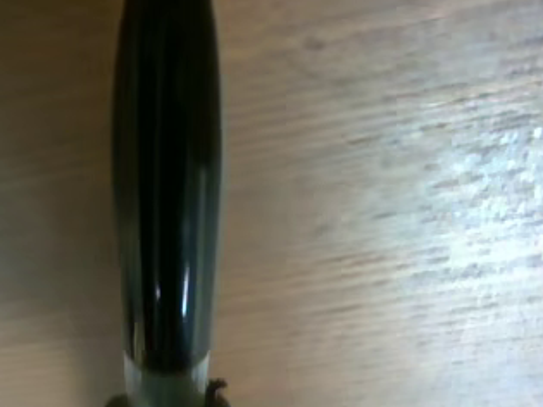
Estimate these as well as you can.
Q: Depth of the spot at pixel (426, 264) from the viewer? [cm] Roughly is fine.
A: It's 10 cm away.
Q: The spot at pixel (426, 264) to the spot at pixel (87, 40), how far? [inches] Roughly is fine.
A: Estimated: 3 in.
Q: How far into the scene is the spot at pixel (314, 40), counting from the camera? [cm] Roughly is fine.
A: The camera is 8 cm from the spot at pixel (314, 40).
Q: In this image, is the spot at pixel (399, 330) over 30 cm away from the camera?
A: No
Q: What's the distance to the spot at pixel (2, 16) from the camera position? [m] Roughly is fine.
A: About 0.07 m from the camera.
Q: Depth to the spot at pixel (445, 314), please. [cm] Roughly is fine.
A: Roughly 11 cm.
